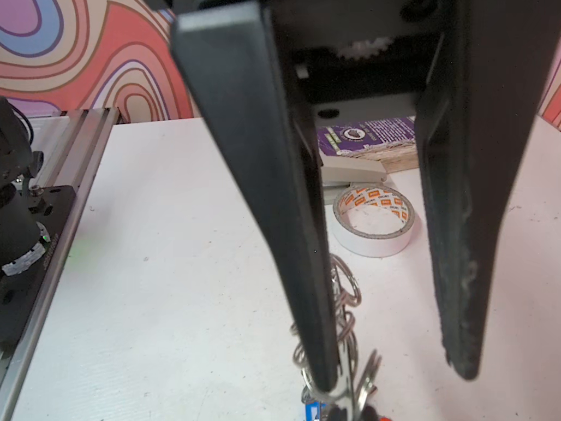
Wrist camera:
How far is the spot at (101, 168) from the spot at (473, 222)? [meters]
0.520 metres
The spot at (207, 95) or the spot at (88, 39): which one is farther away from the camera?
The spot at (88, 39)
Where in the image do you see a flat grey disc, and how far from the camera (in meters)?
Not in frame
